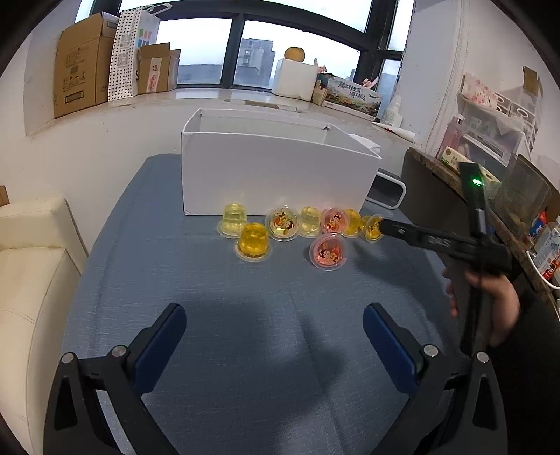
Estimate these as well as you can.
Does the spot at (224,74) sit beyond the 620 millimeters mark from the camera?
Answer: Yes.
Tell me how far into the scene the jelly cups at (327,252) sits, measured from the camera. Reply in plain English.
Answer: 250 millimeters.
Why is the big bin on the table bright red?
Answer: The big bin on the table is white, not red.
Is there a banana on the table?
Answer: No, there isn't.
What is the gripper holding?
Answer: Nothing; its jaws are empty.
